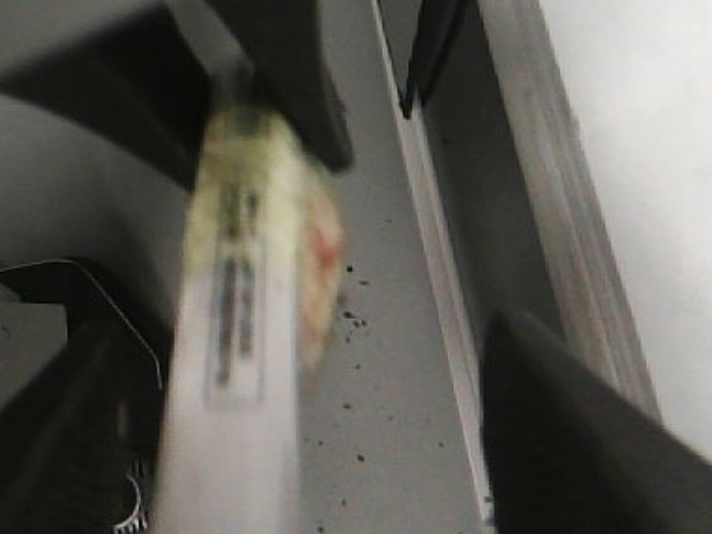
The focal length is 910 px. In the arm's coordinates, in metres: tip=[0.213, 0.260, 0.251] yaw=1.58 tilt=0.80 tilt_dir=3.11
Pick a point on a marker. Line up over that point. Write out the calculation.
Marker: pixel (237, 416)
Going straight down, the gripper lands at: (314, 383)
Offset right in the image ~ -0.009 m
Offset up in the image ~ -0.007 m
Image right, in the arm's axes = (cos(yaw), sin(yaw)) = (cos(1.58), sin(1.58)) = (-0.009, 1.000)
Image up, in the arm's axes = (-sin(yaw), cos(yaw)) = (-1.000, -0.009)
Move = offset right * image right + offset up * image up = -0.009 * (-0.009, 1.000) + (-0.007) * (-1.000, -0.009) = (0.007, -0.009) m
New position = tip + move = (0.213, 0.260) + (0.007, -0.009) = (0.220, 0.251) m
Length of the move = sqrt(0.007**2 + (-0.009)**2) = 0.011 m
Lined up to begin with (within 0.02 m)? 0.011 < 0.02, so yes
